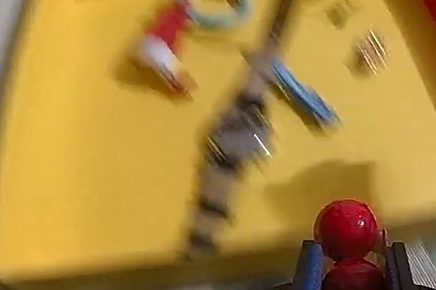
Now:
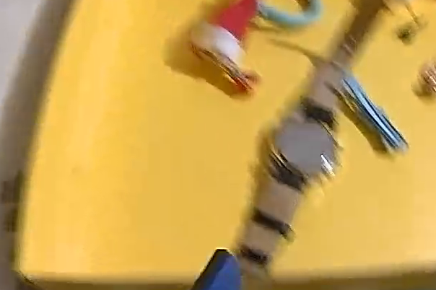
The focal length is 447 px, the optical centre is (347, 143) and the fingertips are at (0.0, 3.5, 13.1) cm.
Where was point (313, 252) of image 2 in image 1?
[253, 229]
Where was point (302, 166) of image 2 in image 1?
[238, 154]
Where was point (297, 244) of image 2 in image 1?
[237, 224]
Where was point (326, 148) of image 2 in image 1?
[261, 135]
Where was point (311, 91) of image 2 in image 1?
[245, 83]
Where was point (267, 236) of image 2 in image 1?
[210, 220]
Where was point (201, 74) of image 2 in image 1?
[145, 85]
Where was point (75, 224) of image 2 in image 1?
[44, 234]
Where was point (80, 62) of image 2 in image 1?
[32, 93]
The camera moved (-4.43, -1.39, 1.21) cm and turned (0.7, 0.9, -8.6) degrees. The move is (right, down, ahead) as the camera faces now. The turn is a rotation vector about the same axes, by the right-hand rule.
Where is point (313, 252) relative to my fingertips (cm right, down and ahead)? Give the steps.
Match in image 1: (253, 229)
Lens distortion: small
With the camera's turn undone = (253, 229) rotated by (-0.7, -0.9, 8.6) degrees = (233, 219)
Parallax in x = 233 - 313 = -80 px
Pixels from centre = 233 - 347 = -114 px
Depth = (focal length × move right - pixels from centre × move ahead) / parallax = (447 × (-4.43) - (-114) × 1.21) / (-80) = (-1980.21 - (-137.94)) / (-80) = -1842.27 / (-80) = 23.0 cm
Right of the camera = (x - centre x) × depth / focal length = (313 - 347) × 23.0 / 447 = -1.7 cm
Down from the camera = (y - centre y) × depth / focal length = (252 - 143) × 23.0 / 447 = 5.6 cm
From the fingertips = (right, down, depth) - fingertips = (-1.7, 5.6, 23.0) - (0.0, 3.5, 13.1) = (-1.7, 2.1, 9.9) cm
Would the fingertips close on that exact spot? no
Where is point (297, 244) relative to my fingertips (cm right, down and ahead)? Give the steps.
Match in image 1: (237, 224)
Lens distortion: small
With the camera's turn undone = (237, 224) rotated by (-0.7, -0.9, 8.6) degrees = (218, 212)
Parallax in x = 218 - 297 = -79 px
Pixels from centre = 218 - 347 = -129 px
Depth = (focal length × move right - pixels from centre × move ahead) / parallax = (447 × (-4.43) - (-129) × 1.21) / (-79) = (-1980.21 - (-156.09)) / (-79) = -1824.12 / (-79) = 23.1 cm
Right of the camera = (x - centre x) × depth / focal length = (297 - 347) × 23.1 / 447 = -2.6 cm
Down from the camera = (y - centre y) × depth / focal length = (244 - 143) × 23.1 / 447 = 5.2 cm
From the fingertips = (right, down, depth) - fingertips = (-2.6, 5.2, 23.1) - (0.0, 3.5, 13.1) = (-2.6, 1.7, 10.0) cm
Would the fingertips close on that exact spot? no
